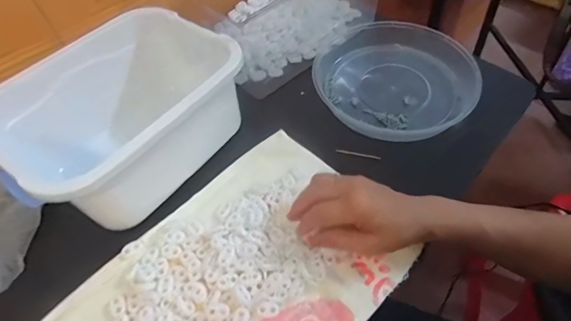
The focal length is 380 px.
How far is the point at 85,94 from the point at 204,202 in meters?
0.208

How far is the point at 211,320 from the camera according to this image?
38.8 cm

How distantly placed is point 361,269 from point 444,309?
912 mm

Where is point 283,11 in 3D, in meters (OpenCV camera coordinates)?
(0.000, -0.255, 0.648)

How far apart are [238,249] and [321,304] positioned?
0.334 feet

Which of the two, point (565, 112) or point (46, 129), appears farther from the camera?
point (565, 112)

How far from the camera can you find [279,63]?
604 millimetres

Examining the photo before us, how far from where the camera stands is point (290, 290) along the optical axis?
1.281 ft

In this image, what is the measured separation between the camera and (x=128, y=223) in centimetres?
46.3

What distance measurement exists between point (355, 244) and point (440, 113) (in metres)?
0.282

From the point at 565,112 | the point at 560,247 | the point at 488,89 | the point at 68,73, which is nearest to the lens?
the point at 560,247

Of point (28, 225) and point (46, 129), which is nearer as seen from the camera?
point (28, 225)

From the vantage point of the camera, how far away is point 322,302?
0.385 metres

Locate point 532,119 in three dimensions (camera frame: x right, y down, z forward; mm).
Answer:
(993, -161, 1402)

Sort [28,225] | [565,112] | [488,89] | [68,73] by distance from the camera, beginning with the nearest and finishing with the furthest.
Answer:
[28,225] < [68,73] < [488,89] < [565,112]

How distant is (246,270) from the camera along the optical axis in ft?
1.319

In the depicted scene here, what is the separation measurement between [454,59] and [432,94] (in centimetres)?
6.2

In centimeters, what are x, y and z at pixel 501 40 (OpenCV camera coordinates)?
(91.3, -50.4, 147.6)

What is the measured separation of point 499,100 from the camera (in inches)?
22.82

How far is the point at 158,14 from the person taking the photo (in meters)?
0.507

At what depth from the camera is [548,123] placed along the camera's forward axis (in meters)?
1.375

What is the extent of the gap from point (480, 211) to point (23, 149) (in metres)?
0.512

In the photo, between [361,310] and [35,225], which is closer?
[361,310]
